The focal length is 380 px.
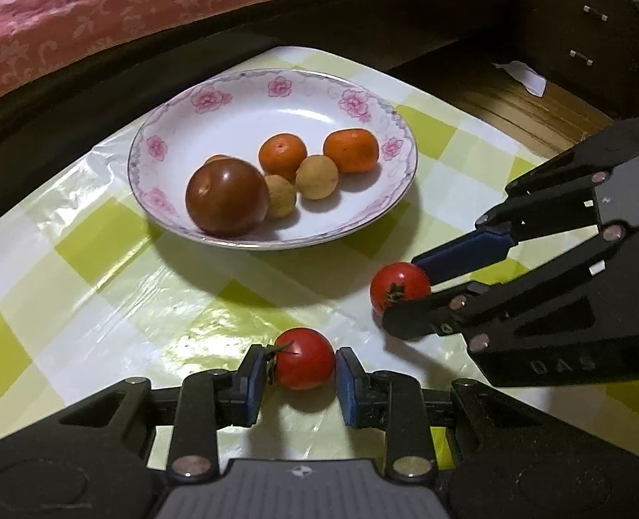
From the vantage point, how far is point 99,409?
0.074 metres

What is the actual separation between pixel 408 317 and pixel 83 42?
292 millimetres

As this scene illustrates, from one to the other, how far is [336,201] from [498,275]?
111mm

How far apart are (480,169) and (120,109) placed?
0.292 meters

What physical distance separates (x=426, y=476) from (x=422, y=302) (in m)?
0.097

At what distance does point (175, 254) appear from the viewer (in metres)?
0.205

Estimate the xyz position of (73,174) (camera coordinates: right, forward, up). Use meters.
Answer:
(-0.179, 0.226, 0.063)

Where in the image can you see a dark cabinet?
(585, 28)

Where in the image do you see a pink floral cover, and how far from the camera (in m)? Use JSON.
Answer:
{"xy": [71, 9], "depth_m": 0.182}

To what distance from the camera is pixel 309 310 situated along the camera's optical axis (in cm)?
19.0

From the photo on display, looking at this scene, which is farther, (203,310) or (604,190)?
(203,310)

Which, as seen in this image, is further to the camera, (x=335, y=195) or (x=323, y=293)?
(x=335, y=195)

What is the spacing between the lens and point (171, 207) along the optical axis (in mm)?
201

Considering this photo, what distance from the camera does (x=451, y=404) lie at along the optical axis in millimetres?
94

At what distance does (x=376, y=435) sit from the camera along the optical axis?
0.154 metres

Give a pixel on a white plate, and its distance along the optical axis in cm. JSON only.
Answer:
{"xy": [277, 75], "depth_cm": 27.3}

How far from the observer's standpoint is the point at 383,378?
11.0cm

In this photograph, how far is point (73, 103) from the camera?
221 mm

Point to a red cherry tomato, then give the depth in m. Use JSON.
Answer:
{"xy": [303, 369], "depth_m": 0.147}

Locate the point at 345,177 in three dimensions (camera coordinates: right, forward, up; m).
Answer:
(0.017, 0.238, 0.053)

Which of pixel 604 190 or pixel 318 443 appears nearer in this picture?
pixel 604 190
